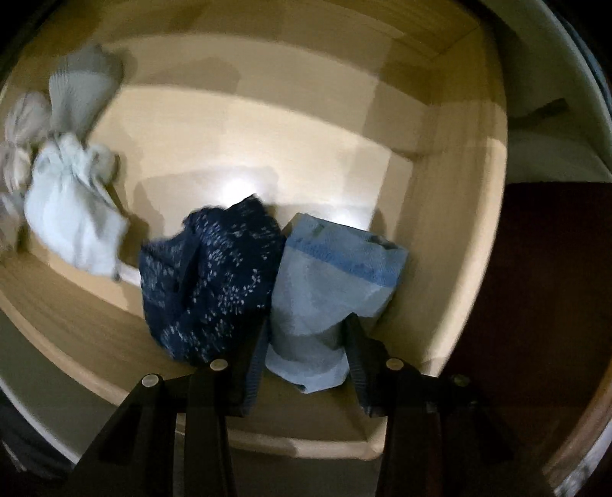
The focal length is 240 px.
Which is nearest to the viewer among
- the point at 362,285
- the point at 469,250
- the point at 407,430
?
the point at 407,430

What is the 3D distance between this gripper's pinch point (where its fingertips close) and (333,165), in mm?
94

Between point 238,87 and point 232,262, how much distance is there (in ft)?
0.36

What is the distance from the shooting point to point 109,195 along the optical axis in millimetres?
118

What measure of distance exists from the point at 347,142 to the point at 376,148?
0.065ft

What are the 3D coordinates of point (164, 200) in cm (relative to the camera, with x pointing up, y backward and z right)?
(3.7, -12.4, -8.7)

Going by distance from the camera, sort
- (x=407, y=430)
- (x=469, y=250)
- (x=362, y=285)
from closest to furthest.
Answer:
(x=407, y=430)
(x=469, y=250)
(x=362, y=285)

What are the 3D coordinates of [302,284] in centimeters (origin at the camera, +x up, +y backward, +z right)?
(-1.2, -11.2, -0.1)

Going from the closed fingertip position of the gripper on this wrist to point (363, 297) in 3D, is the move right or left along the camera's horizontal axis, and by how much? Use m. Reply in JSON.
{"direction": "right", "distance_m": 0.028}

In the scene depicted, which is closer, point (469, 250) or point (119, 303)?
point (469, 250)

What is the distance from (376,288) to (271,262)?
53 mm

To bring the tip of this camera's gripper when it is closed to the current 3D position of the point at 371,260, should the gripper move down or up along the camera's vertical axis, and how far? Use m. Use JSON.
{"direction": "up", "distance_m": 0.036}

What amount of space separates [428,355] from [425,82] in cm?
19.1

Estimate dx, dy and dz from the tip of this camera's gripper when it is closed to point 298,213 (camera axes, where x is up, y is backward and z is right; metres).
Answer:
(0.063, -0.004, -0.005)

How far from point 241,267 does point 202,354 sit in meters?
0.05

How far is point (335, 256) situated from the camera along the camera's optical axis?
112 millimetres

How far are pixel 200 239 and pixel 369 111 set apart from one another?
0.13 metres

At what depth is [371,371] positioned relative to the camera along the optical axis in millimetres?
78

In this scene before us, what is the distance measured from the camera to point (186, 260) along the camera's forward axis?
105 millimetres

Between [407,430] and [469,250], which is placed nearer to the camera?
[407,430]

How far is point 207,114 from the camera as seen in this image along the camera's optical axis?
11.7 centimetres

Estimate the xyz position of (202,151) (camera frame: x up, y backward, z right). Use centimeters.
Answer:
(6.5, -12.1, -6.1)

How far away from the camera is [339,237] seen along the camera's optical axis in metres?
0.11

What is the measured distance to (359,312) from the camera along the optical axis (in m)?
0.12

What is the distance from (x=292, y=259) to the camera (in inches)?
4.46

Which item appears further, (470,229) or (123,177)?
(123,177)

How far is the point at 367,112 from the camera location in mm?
128
